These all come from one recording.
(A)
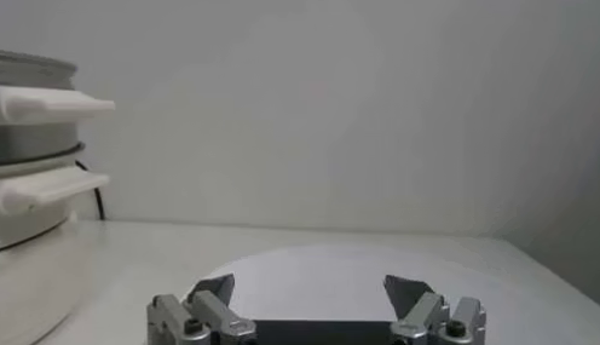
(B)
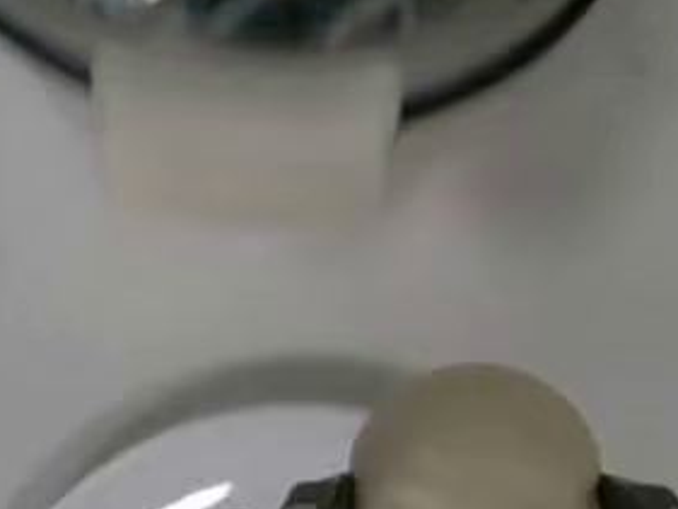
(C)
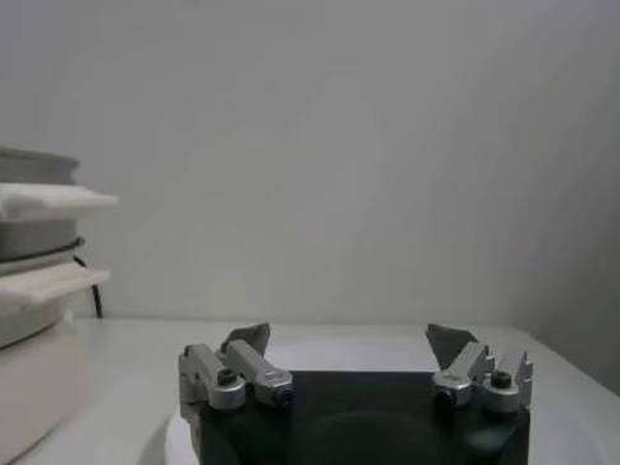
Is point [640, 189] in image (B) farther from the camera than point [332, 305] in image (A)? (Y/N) Y
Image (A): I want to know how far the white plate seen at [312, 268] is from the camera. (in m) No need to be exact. about 0.44 m
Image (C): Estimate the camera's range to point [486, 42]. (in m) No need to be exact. about 0.57 m
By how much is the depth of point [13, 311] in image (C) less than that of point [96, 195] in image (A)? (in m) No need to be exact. 0.35 m
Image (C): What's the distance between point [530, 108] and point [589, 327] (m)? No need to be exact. about 0.36 m
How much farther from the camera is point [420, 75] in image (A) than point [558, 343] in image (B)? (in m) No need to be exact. 0.12 m
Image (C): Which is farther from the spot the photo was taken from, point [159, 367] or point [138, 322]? point [138, 322]
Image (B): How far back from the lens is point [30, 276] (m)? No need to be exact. about 0.44 m
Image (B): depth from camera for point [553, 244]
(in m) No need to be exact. about 0.46 m
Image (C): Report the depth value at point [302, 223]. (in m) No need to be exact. about 0.61 m
